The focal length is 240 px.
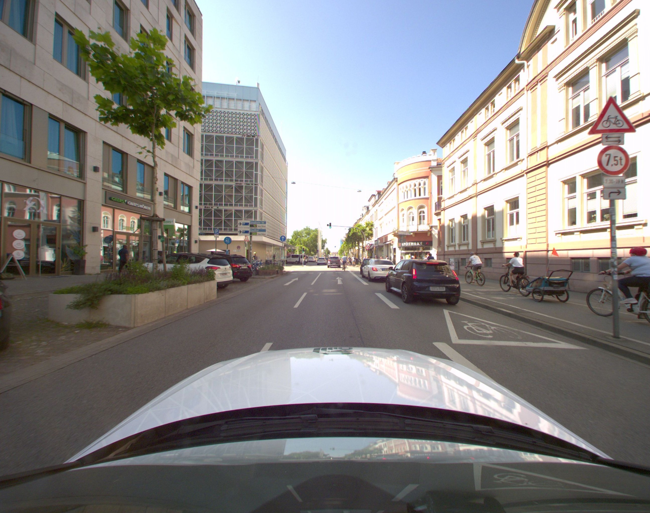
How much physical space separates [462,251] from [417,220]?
54.4 feet

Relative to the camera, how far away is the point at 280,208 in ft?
193

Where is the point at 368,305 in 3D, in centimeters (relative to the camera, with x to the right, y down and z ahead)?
(118, 154, 745)

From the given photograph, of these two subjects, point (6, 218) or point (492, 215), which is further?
point (492, 215)

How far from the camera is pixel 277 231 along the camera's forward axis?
56.6 m

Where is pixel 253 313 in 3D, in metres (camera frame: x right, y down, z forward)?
(-2.09, 1.59, 6.72)

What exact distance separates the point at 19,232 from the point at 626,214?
79.2ft

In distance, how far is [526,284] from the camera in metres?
9.25

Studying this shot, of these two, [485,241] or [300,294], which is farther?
[485,241]

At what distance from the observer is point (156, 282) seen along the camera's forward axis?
639 cm

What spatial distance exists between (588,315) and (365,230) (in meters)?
34.4

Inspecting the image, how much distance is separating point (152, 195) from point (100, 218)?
10.00 m

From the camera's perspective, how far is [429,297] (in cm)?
802

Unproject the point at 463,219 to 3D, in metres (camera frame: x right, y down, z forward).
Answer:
(10.66, -2.83, 19.31)

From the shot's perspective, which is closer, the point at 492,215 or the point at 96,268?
the point at 96,268

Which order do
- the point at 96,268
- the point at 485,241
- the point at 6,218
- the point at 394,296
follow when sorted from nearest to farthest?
the point at 394,296, the point at 6,218, the point at 96,268, the point at 485,241

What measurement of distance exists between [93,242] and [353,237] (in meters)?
41.8

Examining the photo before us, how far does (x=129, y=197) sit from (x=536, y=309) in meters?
21.6

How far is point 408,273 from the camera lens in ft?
27.1

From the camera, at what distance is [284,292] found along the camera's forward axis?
10.4 m

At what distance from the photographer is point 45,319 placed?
5536mm

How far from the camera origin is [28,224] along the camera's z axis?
35.2ft

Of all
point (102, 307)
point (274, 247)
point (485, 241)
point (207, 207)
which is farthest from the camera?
point (274, 247)
